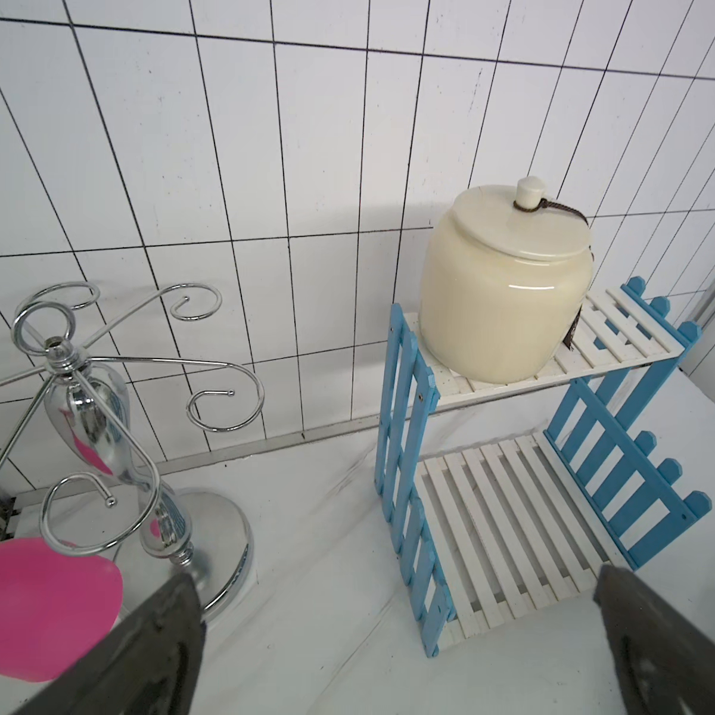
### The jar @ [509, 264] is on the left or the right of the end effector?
Right

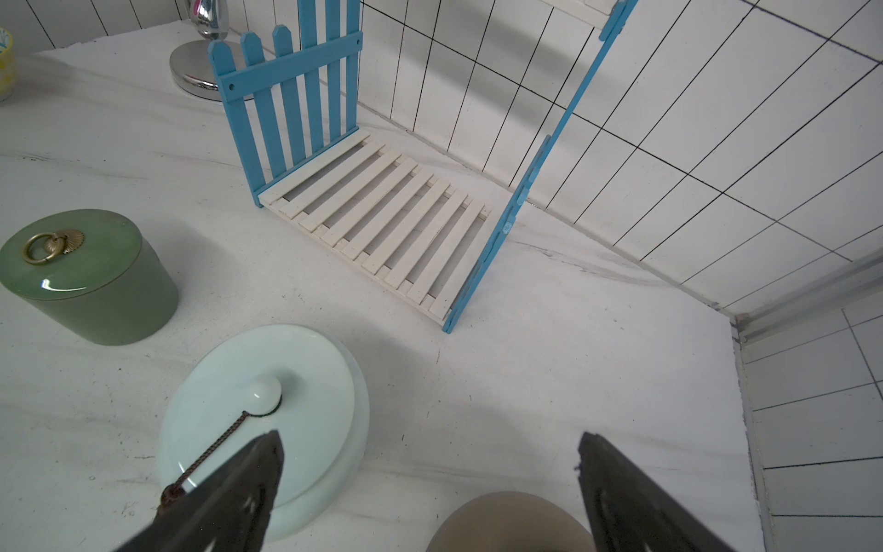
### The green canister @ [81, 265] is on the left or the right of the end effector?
Left

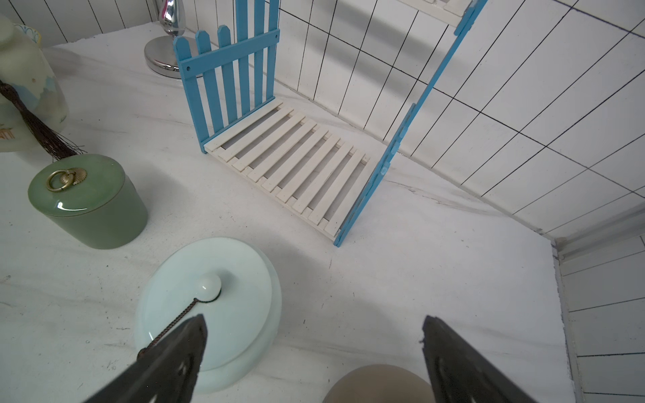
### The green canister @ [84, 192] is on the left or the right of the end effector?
Left

